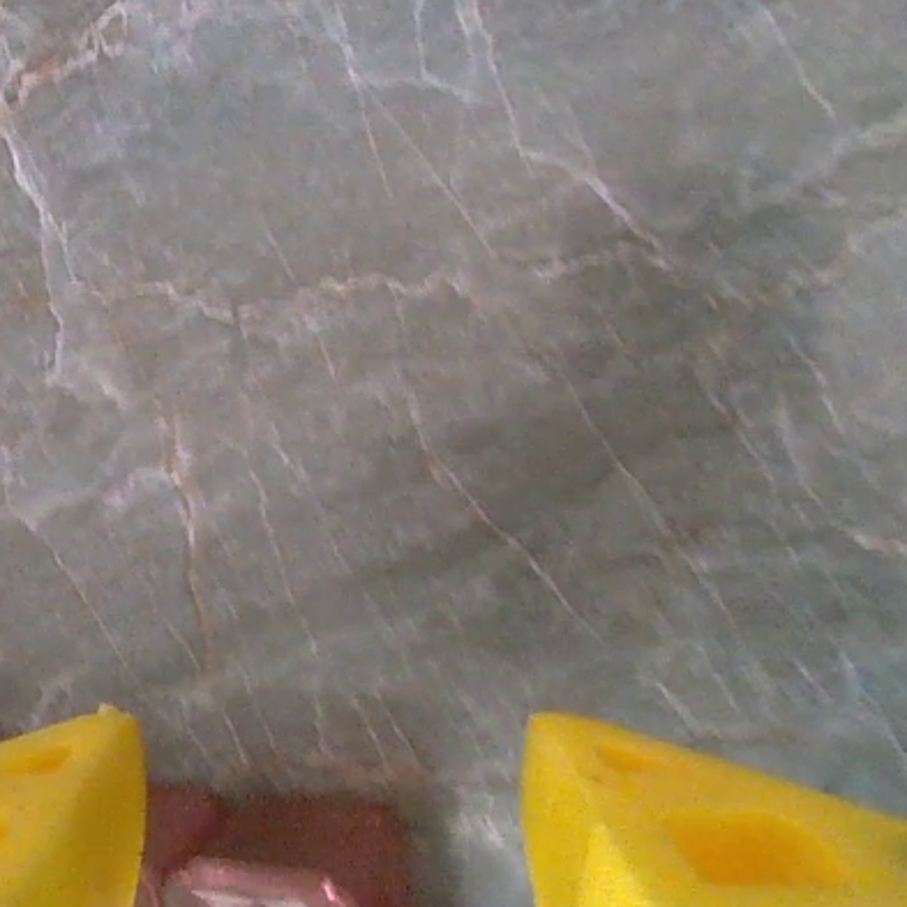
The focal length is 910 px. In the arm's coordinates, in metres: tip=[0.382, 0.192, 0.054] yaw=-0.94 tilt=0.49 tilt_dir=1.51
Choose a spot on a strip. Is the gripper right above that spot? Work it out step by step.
Strip: pixel (278, 896)
Spot straight below the gripper: (429, 634)
Offset right in the image ~ -0.013 m
Offset up in the image ~ -0.029 m
Image right, in the arm's axes = (cos(yaw), sin(yaw)) = (cos(-0.94), sin(-0.94)) = (0.590, -0.808)
Image up, in the arm's axes = (-sin(yaw), cos(yaw)) = (0.808, 0.590)
Move = offset right * image right + offset up * image up = -0.013 * (0.590, -0.808) + (-0.029) * (0.808, 0.590) = (-0.031, -0.007) m
Goal = tip + move = (0.382, 0.192) + (-0.031, -0.007) = (0.351, 0.185) m
Distance to move = sqrt((-0.031)**2 + (-0.007)**2) = 0.032 m
Lined up (within 0.02 m)? 0.032 >= 0.02, so no
